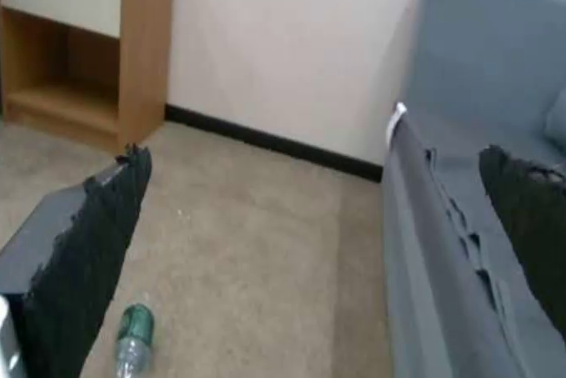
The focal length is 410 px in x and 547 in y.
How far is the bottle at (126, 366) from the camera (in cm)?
65.6
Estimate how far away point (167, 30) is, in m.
1.429
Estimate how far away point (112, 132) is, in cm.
123.2
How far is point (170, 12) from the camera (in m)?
1.431
